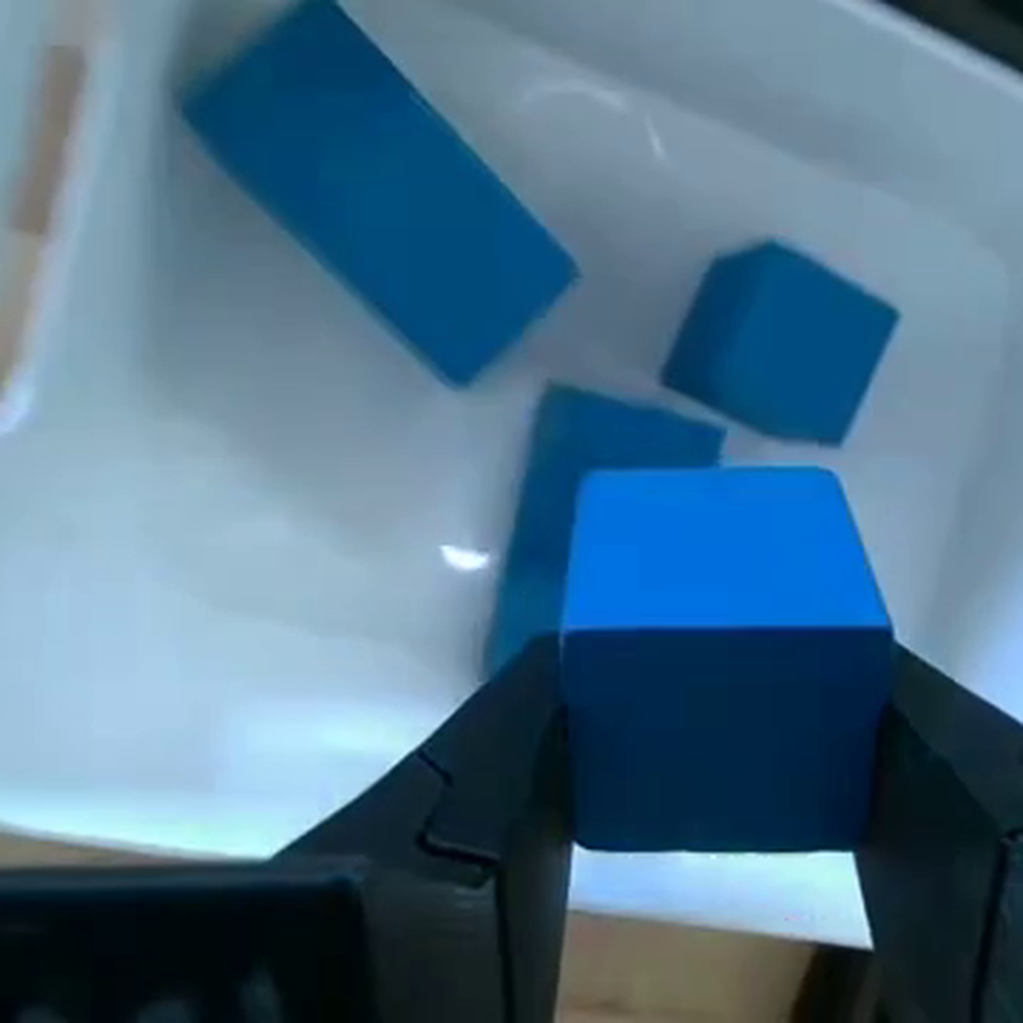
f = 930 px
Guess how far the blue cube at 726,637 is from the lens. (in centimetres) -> 8.2 centimetres.
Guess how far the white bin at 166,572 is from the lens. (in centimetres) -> 18.2 centimetres.
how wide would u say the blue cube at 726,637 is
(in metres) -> 0.030 metres.
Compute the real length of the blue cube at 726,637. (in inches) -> 1.7 inches.
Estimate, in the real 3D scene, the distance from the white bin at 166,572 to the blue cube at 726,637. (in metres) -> 0.140 metres.
